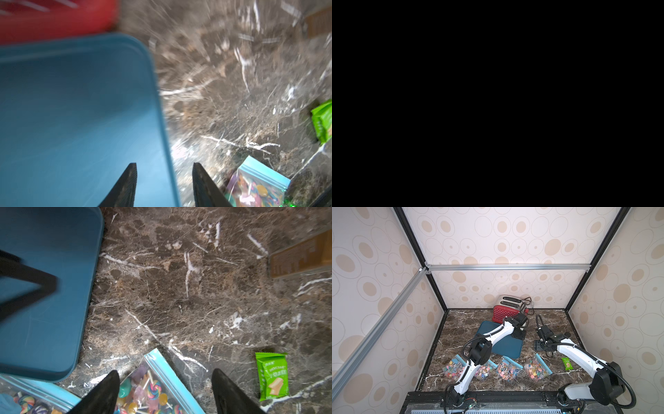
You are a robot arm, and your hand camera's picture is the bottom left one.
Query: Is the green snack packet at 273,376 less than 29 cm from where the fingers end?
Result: yep
